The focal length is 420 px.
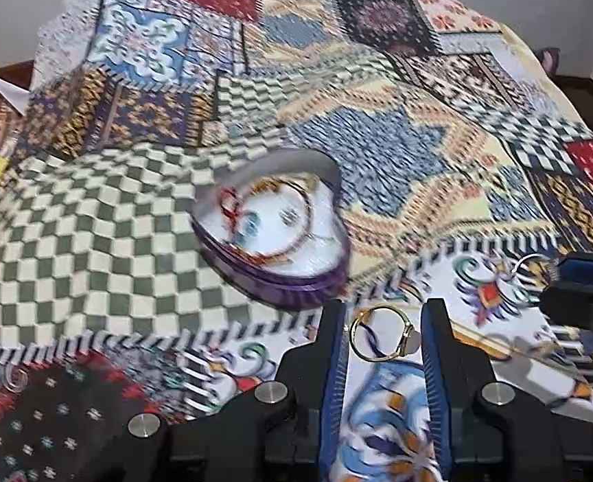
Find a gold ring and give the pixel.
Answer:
(383, 333)

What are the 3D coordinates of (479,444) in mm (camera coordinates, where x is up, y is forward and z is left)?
(-39, 67, -32)

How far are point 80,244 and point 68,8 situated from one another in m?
0.412

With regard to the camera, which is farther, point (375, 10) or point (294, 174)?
point (375, 10)

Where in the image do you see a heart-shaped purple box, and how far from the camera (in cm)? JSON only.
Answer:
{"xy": [275, 232], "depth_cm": 25.5}

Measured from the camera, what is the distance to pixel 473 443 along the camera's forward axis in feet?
0.220

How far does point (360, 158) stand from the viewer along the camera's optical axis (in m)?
0.315

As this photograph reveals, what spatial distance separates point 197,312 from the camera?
0.812 ft

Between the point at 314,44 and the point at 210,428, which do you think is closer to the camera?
the point at 210,428

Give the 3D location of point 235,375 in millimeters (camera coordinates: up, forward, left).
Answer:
(-72, 221, 35)

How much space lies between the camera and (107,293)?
0.243 metres

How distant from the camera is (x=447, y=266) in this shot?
0.731ft

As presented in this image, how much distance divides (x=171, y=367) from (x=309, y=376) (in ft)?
0.511

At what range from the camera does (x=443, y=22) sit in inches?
24.34

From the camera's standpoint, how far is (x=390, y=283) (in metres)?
0.237

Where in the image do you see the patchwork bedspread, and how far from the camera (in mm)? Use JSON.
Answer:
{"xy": [386, 150], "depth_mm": 321}

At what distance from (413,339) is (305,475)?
5.39 inches

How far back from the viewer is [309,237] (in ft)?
0.811

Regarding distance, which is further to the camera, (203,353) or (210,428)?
(203,353)

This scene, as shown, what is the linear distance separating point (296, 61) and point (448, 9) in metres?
0.331
